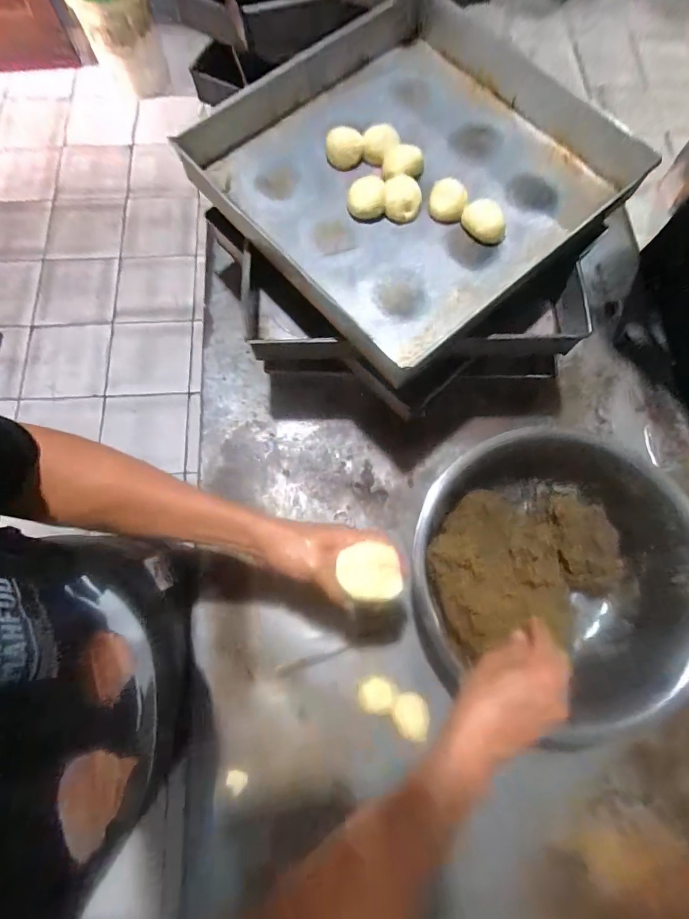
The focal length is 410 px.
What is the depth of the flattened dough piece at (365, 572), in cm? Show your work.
Endpoints: (335, 575), (403, 575)
True span ≈ 7.0 cm
Span in the image = 403 - 335 = 68 px
Depth = focal length × true span / span in the image = 410 × 7.0 / 68 = 42.2 cm
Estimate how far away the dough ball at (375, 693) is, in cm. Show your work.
Endpoints: (357, 694), (397, 694)
True span ≈ 5.6 cm
Span in the image = 397 - 357 = 40 px
Depth = focal length × true span / span in the image = 410 × 5.6 / 40 = 57.4 cm
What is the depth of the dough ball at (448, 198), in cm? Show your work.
Endpoints: (448, 177), (448, 224)
True span ≈ 6.6 cm
Span in the image = 224 - 177 = 47 px
Depth = focal length × true span / span in the image = 410 × 6.6 / 47 = 57.6 cm
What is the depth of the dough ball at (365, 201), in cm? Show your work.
Endpoints: (365, 175), (365, 222)
True span ≈ 6.5 cm
Span in the image = 222 - 175 = 47 px
Depth = focal length × true span / span in the image = 410 × 6.5 / 47 = 56.7 cm
